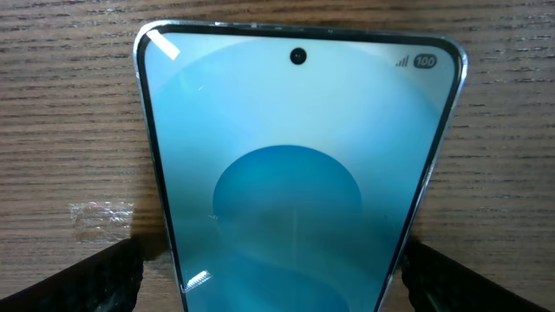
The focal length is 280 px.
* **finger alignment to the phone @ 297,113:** 0.2 in right, 2.0 in up
